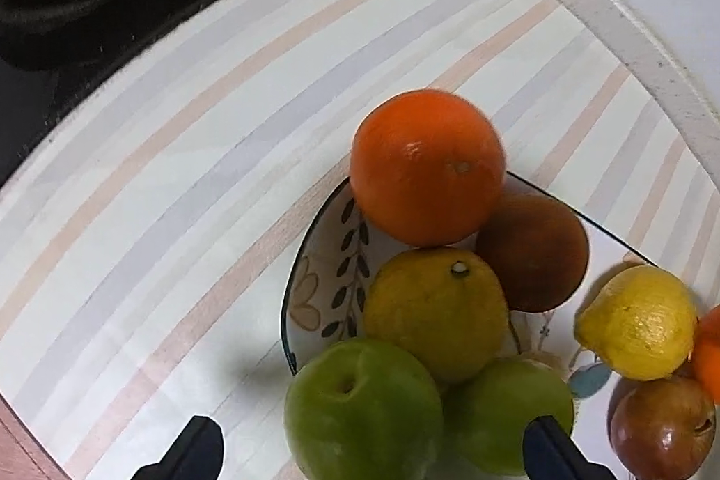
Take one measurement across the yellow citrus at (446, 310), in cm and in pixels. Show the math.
True size ≈ 5.8 cm
Edges: (381, 268), (503, 348)
Size in the image = √((503 − 381)² + (348 − 268)²) = 146 px
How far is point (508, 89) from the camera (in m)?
0.242
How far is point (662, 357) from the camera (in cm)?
17.7
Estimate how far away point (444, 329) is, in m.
0.150
